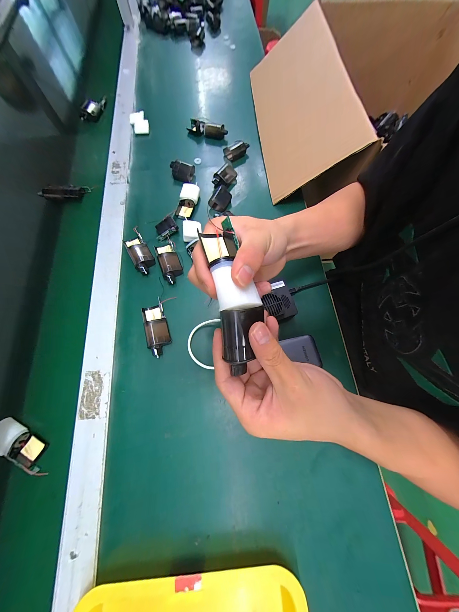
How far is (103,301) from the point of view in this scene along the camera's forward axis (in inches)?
14.34

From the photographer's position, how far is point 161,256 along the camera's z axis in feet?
1.20

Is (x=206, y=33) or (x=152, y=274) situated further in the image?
(x=206, y=33)

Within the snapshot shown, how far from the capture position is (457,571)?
523 mm

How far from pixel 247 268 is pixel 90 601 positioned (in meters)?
0.40

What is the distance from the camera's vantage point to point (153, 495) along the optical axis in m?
0.28

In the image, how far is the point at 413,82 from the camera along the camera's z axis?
25.33 inches

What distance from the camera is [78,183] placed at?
576mm

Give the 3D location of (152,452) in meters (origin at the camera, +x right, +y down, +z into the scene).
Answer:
(-0.113, 0.216, 0.290)

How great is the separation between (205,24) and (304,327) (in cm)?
104.8

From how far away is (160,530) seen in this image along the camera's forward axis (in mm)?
262

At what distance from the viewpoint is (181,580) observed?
228 mm

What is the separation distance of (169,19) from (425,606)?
1.82 metres

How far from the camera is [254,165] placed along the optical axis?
1.557 feet

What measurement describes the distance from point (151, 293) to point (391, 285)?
36.5 cm

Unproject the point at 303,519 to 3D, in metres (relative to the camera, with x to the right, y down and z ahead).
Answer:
(0.100, 0.291, 0.270)

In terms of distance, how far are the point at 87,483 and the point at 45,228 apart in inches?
21.75

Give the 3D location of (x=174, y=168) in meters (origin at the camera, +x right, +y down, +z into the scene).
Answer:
(-0.123, -0.310, 0.446)

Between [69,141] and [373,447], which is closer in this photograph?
[373,447]

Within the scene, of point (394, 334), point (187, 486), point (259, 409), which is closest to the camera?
point (259, 409)

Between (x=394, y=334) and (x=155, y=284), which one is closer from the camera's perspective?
(x=394, y=334)

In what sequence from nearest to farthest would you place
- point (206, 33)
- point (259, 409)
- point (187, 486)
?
1. point (259, 409)
2. point (187, 486)
3. point (206, 33)

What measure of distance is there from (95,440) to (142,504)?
0.359ft
